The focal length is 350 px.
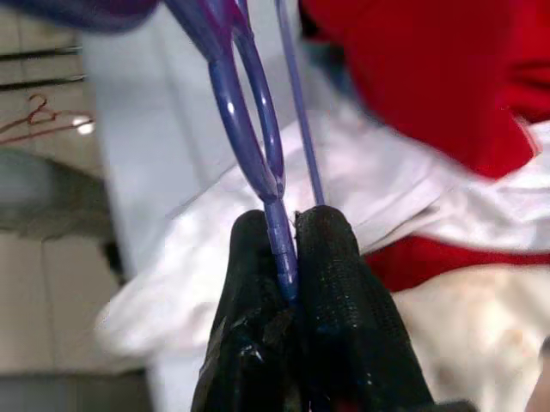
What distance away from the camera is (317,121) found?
0.23m

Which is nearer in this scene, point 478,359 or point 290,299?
point 290,299

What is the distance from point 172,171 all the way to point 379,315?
15.6 cm

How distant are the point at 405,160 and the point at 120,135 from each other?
169mm

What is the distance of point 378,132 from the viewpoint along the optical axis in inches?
9.04

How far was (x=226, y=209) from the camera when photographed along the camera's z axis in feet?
0.60

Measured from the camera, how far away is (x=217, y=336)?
0.06 m

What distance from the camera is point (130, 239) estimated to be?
170mm

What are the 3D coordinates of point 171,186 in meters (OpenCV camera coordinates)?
(-0.056, -0.008, 0.188)

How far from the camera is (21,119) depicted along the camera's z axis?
86.7 centimetres

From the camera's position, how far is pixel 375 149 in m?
0.22

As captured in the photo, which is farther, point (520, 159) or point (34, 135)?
point (34, 135)

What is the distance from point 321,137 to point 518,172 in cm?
13.1

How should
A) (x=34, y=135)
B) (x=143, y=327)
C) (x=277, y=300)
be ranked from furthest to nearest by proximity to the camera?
(x=34, y=135), (x=143, y=327), (x=277, y=300)

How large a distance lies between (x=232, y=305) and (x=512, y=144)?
0.677 feet

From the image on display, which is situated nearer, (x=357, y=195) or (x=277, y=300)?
(x=277, y=300)

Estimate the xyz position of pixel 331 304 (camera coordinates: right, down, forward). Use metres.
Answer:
(0.010, 0.018, 0.061)

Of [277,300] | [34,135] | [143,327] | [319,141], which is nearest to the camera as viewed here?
[277,300]

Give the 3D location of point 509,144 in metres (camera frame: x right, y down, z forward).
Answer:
(0.135, -0.033, 0.201)

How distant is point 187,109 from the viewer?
21.0 cm

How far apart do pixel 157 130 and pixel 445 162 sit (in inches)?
6.83

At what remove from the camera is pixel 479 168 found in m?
0.20

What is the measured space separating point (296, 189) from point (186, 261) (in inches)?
2.82
